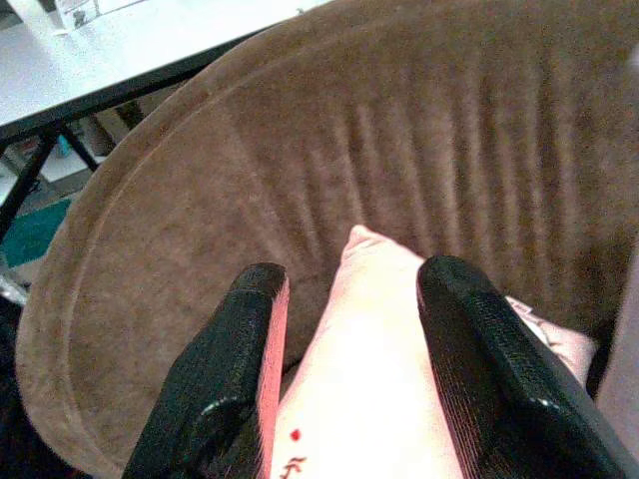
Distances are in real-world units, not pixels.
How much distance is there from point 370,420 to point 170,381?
286 millimetres

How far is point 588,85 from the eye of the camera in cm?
35.6

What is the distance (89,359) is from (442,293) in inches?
17.26

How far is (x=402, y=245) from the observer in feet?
1.527

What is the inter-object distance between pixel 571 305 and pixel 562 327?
0.085ft

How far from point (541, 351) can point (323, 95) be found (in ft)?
1.332

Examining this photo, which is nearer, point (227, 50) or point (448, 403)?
point (448, 403)

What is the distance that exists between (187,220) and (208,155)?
0.246 ft

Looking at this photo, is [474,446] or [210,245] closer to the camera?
[474,446]

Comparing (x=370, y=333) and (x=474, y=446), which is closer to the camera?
(x=474, y=446)

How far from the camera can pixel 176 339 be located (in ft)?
1.517

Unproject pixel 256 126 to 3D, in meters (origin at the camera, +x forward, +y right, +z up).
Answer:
(0.443, -0.073, 0.122)

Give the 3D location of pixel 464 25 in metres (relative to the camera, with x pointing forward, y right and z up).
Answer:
(0.384, 0.133, 0.201)

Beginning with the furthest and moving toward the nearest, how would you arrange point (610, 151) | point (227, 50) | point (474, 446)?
point (227, 50), point (610, 151), point (474, 446)

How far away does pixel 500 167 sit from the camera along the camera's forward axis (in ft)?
1.348

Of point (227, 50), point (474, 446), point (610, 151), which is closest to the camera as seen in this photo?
point (474, 446)

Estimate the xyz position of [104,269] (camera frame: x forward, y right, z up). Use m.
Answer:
(0.429, -0.231, -0.034)

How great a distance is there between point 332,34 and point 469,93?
150mm

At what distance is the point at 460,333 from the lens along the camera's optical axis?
0.074m

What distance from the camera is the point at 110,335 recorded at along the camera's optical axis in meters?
0.428

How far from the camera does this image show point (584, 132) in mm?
368

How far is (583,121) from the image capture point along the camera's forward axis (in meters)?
0.366

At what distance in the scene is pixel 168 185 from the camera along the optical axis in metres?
0.442
